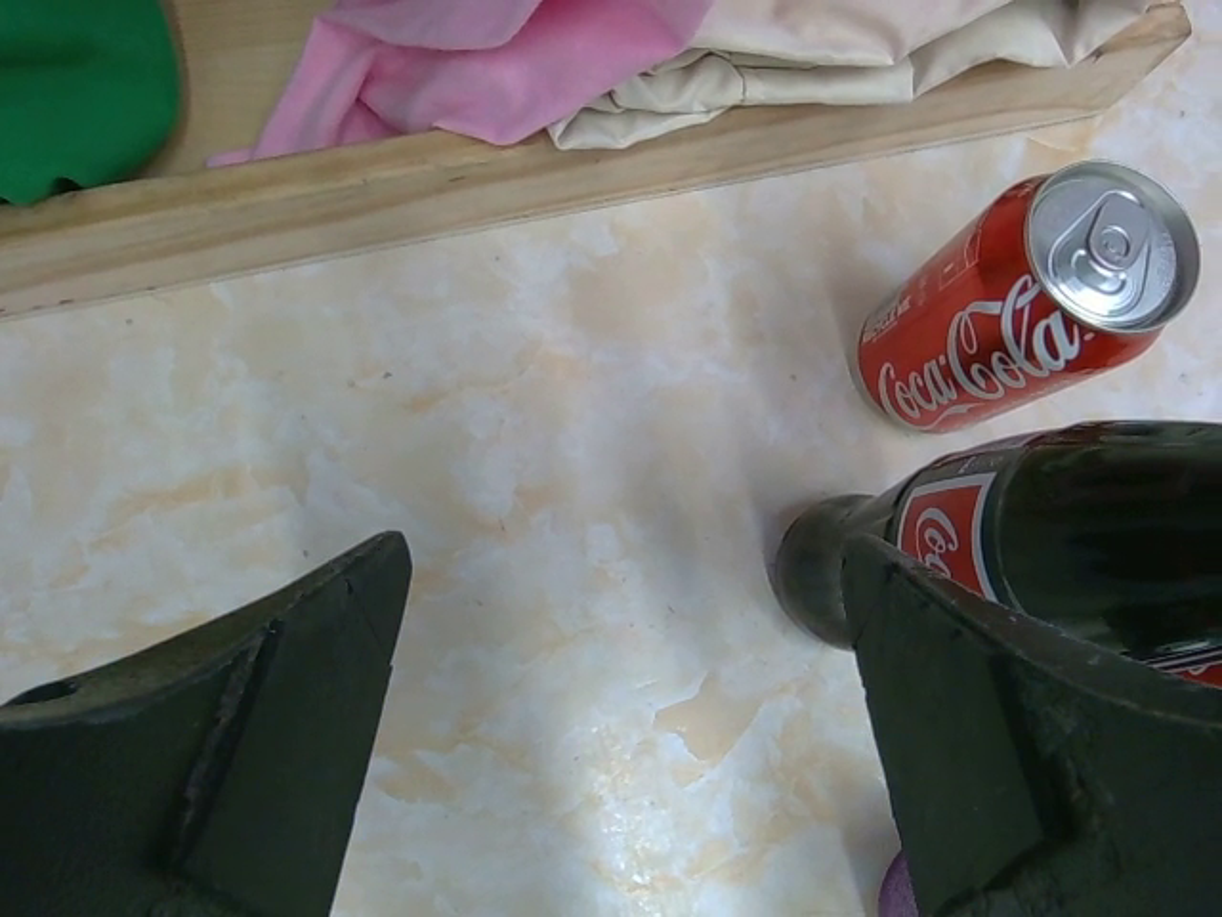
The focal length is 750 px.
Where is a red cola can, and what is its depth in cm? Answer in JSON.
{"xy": [1062, 281], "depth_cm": 21.2}
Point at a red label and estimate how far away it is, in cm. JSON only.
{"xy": [944, 511], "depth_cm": 17.9}
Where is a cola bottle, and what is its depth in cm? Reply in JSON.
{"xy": [1083, 526], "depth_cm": 14.2}
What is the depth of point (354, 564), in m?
0.128
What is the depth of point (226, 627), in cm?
9.9
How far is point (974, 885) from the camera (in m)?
0.092
